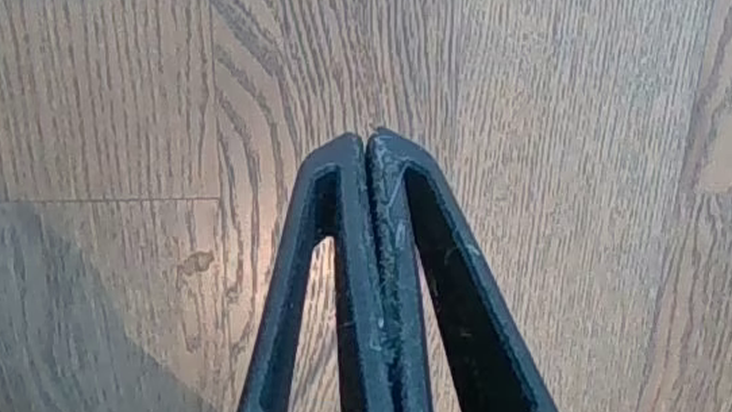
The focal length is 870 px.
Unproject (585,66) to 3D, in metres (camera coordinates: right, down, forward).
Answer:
(0.109, -0.070, 0.448)

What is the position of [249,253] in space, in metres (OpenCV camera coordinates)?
(-0.067, 0.027, 0.483)

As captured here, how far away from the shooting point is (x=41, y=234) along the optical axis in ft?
1.546

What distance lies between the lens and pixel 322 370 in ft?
1.688

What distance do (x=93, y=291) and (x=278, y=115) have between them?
0.495ft

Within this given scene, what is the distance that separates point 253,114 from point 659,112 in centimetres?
21.0

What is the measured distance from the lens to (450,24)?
1.428 ft

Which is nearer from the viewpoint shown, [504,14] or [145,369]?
[504,14]

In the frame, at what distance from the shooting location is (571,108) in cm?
45.7

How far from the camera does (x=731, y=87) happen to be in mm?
458

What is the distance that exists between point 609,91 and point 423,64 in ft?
0.317

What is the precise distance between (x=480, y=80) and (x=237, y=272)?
0.558 ft

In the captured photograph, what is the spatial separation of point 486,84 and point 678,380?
221mm

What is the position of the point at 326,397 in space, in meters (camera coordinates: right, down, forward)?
(-0.026, 0.115, 0.524)

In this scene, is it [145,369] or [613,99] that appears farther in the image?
[145,369]

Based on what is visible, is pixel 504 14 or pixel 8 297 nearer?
pixel 504 14

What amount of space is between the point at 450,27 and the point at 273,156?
0.112m

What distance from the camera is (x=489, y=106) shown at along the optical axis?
1.488ft

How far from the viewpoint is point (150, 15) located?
16.76 inches

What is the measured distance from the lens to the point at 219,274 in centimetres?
48.8

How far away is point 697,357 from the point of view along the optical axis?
1.722 ft
